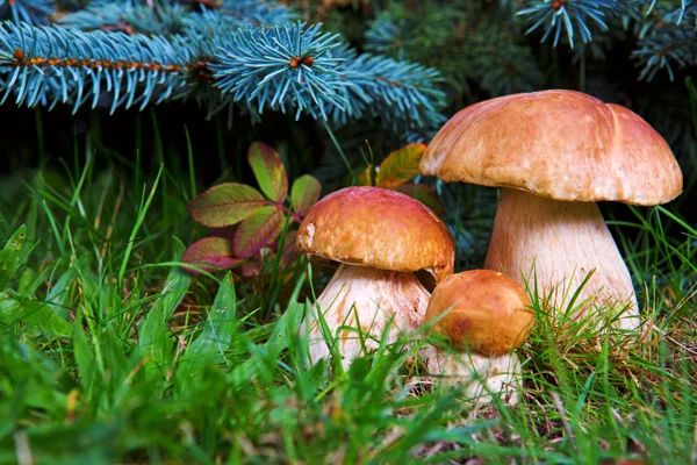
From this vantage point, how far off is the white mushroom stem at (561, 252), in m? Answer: 0.501 m
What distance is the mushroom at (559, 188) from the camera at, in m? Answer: 0.445 m
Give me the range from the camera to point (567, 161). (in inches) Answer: 17.5 in
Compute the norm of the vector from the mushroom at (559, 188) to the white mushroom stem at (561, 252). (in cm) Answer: 6.7 cm
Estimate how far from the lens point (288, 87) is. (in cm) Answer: 50.1 cm
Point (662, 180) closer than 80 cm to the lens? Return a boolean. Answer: true
